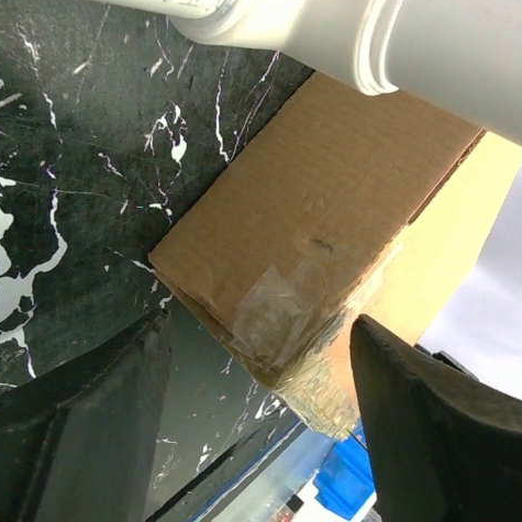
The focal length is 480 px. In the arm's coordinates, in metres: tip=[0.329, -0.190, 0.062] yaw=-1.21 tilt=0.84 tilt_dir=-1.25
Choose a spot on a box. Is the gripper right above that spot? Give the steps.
Box: pixel (335, 230)
Going straight down, the gripper lands at: (259, 319)
Gap right in the picture ≈ 0.031 m
Gap up in the picture ≈ 0.018 m
Picture right, in the arm's axes = (cos(yaw), sin(yaw)) = (cos(-1.21), sin(-1.21)) = (0.353, -0.936)
Picture up, in the arm's axes = (-sin(yaw), cos(yaw)) = (0.936, 0.353)
Move = gap right * picture right + gap up * picture up = 0.031 * (0.353, -0.936) + 0.018 * (0.936, 0.353) = (0.028, -0.023) m
Target = tip + move = (0.329, -0.190) + (0.028, -0.023) = (0.357, -0.213) m
Length of the move = sqrt(0.028^2 + (-0.023)^2) = 0.036 m
Lined up (within 0.02 m)? 0.036 >= 0.02, so no
